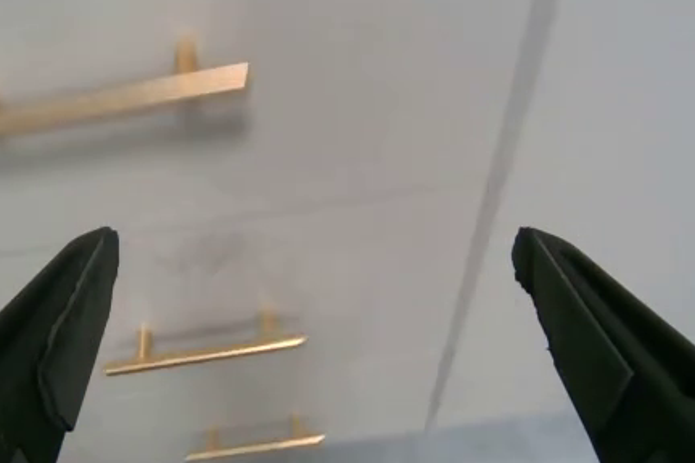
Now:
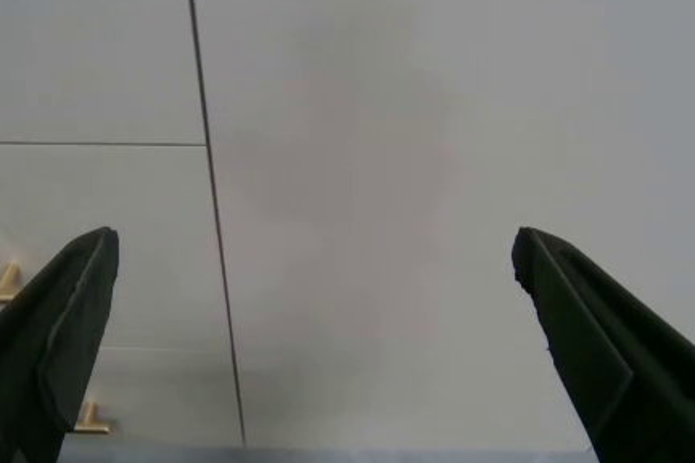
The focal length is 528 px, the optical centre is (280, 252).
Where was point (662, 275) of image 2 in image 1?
out of view
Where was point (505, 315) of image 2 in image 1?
out of view
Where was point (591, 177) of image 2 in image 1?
out of view
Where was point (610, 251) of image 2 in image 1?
out of view
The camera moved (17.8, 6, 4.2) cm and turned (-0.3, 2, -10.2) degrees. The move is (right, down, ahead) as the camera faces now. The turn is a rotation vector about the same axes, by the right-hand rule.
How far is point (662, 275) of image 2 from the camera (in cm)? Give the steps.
Same point in image 1: out of view, so can't triangulate
Depth: about 35.8 cm
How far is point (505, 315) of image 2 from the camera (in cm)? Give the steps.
Same point in image 1: out of view, so can't triangulate
Depth: about 39.7 cm
